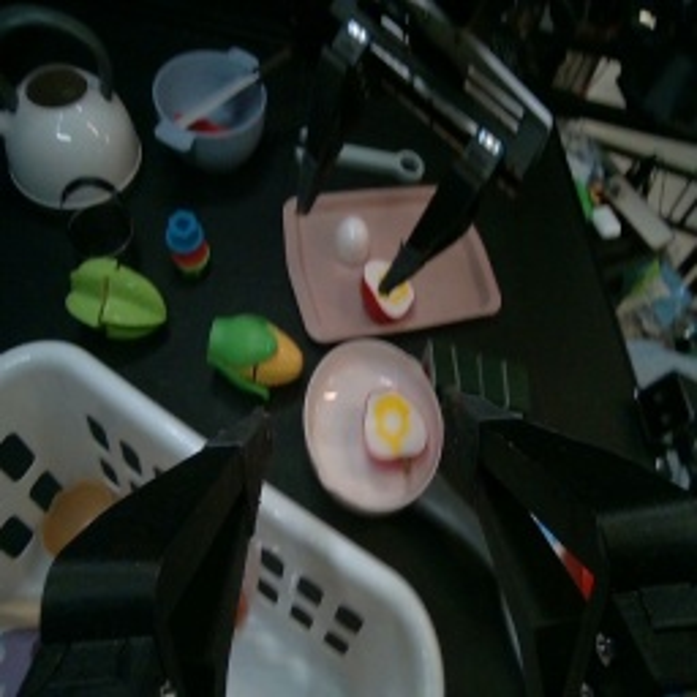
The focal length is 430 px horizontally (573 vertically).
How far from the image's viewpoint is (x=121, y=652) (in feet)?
0.225

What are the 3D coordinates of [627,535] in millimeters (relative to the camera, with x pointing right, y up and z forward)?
(47, -23, 72)

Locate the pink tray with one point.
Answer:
(464,281)

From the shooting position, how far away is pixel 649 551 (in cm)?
7.1

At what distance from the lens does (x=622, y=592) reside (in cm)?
7.1

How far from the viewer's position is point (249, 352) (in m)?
0.333

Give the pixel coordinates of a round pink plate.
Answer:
(333, 458)

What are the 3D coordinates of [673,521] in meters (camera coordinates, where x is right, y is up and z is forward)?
(0.056, -0.022, 0.073)

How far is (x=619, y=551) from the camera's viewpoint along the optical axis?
0.233 ft

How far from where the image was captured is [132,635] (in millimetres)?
69

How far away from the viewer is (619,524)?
0.238 ft

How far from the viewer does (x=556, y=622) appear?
0.100m

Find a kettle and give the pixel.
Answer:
(72,123)

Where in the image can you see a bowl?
[213,99]

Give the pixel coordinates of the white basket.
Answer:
(161, 428)

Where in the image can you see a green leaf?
(115, 295)
